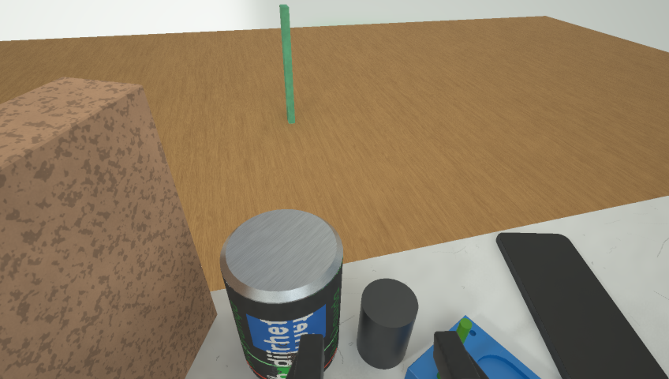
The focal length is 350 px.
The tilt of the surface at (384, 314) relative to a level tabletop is 0°.
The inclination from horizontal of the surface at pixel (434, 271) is 0°.
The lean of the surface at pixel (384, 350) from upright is 0°.
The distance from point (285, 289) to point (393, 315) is 87 millimetres.
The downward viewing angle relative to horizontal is 38°.
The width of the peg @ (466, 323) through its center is 7 millimetres.
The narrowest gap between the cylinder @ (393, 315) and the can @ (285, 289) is 14 millimetres.
